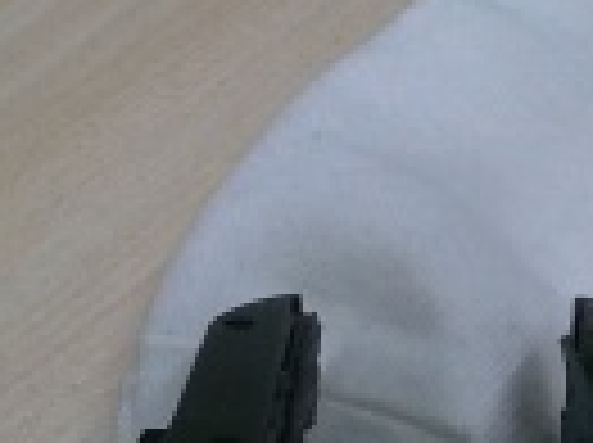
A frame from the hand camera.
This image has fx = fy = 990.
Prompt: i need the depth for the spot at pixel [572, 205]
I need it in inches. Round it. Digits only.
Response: 5

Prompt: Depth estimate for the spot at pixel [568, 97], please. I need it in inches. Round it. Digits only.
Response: 5

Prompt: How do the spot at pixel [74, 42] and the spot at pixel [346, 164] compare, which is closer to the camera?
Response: spot at pixel [346, 164]

